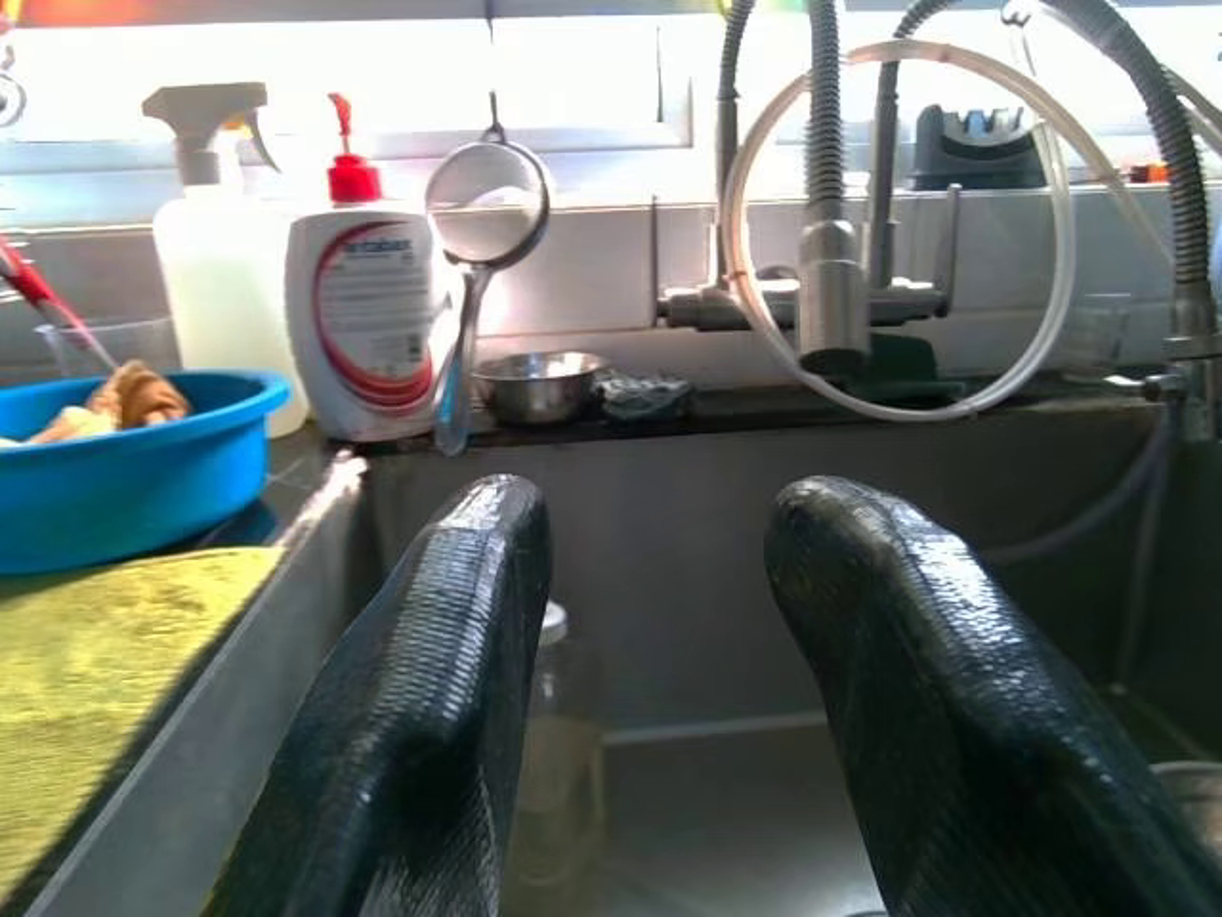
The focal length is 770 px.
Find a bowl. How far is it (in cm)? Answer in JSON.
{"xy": [527, 390], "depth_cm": 42.6}
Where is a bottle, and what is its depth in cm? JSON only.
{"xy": [218, 239], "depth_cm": 41.0}
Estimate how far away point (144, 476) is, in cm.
27.0
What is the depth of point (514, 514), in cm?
8.6
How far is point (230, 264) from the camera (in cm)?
41.3
